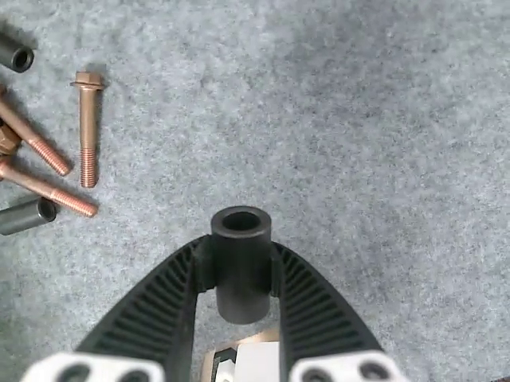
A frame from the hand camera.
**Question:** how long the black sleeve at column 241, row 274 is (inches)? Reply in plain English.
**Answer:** Somewhere around 1.7 inches.

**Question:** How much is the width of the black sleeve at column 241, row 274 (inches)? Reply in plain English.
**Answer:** I'd put it at 1.0 inches.

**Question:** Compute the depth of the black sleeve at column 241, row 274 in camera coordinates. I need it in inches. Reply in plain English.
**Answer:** 4.7 inches or so.

